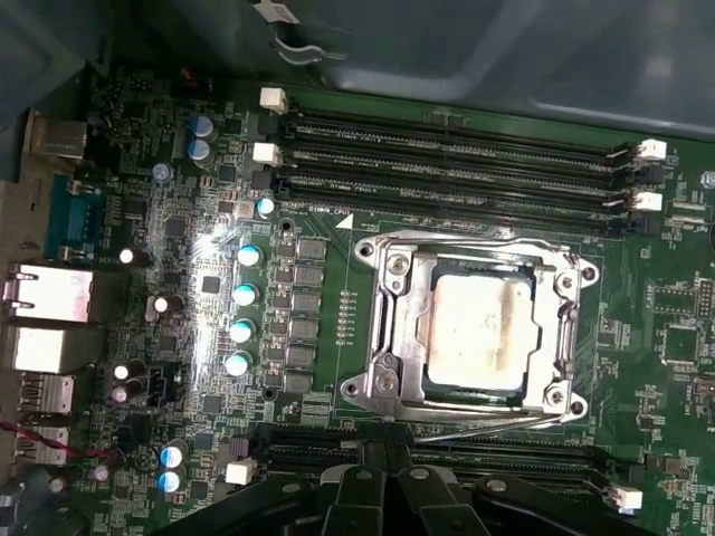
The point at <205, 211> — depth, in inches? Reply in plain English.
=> The point at <205, 211> sits 6.9 in from the camera.
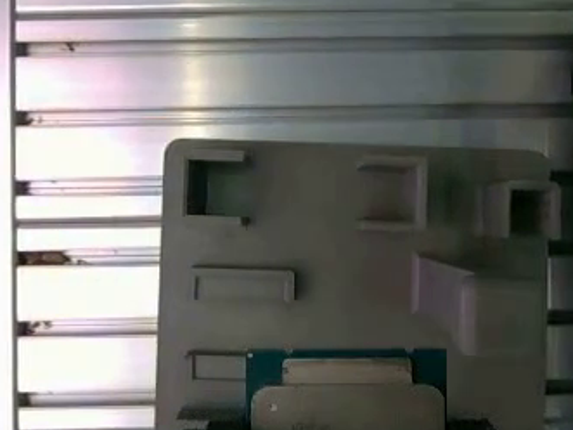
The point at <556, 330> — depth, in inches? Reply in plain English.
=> The point at <556, 330> sits 15.3 in from the camera.
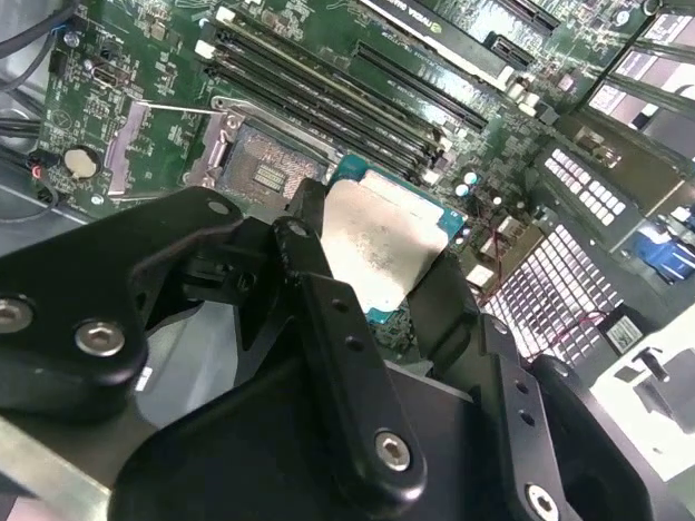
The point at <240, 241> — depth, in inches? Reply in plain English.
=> The point at <240, 241> sits 4.2 in from the camera.
